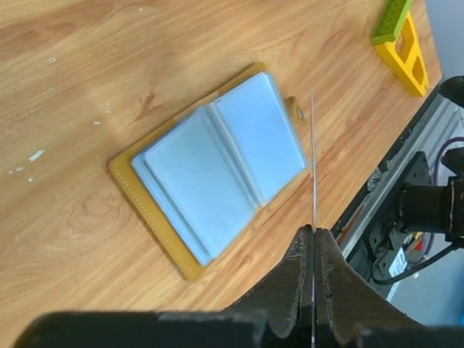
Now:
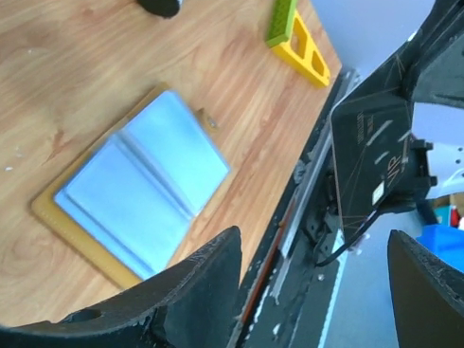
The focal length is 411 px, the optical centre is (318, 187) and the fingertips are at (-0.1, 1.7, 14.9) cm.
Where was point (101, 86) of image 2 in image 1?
[200, 56]
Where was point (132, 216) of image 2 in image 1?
[201, 194]
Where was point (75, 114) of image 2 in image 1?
[169, 79]
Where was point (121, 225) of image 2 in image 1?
[189, 200]
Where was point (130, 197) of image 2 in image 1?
[203, 174]
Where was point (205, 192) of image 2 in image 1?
[277, 183]
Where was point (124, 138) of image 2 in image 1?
[210, 113]
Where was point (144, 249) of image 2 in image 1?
[205, 230]
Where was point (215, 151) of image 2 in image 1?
[296, 143]
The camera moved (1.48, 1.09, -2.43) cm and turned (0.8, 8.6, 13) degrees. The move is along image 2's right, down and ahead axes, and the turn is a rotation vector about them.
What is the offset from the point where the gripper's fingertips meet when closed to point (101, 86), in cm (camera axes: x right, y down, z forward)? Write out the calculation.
Match in image 1: (200, 56)
Lens distortion: small
With the camera's turn undone = (200, 56) rotated by (-0.8, -8.6, -13) degrees = (103, 93)
Disparity in y = 93 - 86 = 7 px, too small to triangulate
Estimated depth: about 31.2 cm
Right of the camera = (x - centre x) * depth / focal length = (101 - 318) * 31.2 / 411 = -16.5 cm
Down from the camera = (y - centre y) * depth / focal length = (86 - 187) * 31.2 / 411 = -7.7 cm
From the fingertips = (right, down, depth) - fingertips = (-16.5, -7.7, 31.2) - (-0.1, 1.7, 14.9) = (-16.4, -9.4, 16.3) cm
Would closing now pinch that exact spot? no
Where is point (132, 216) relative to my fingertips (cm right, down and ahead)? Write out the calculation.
Match in image 1: (201, 194)
Lens distortion: small
With the camera's turn undone = (201, 194) rotated by (-0.8, -8.6, -13) degrees = (137, 235)
Disparity in y = 235 - 216 = 19 px
Pixels from centre = 235 - 187 = 48 px
Depth = (focal length * move down - pixels from centre * move ahead) / disparity = (411 * 1.09 - 48 * (-2.43)) / 19 = (447.99 - (-116.64)) / 19 = 564.63 / 19 = 29.7 cm
Right of the camera = (x - centre x) * depth / focal length = (132 - 318) * 29.7 / 411 = -13.4 cm
Down from the camera = (y - centre y) * depth / focal length = (216 - 187) * 29.7 / 411 = 2.1 cm
From the fingertips = (right, down, depth) - fingertips = (-13.4, 2.1, 29.7) - (-0.1, 1.7, 14.9) = (-13.3, 0.4, 14.8) cm
Would closing now pinch that exact spot? no
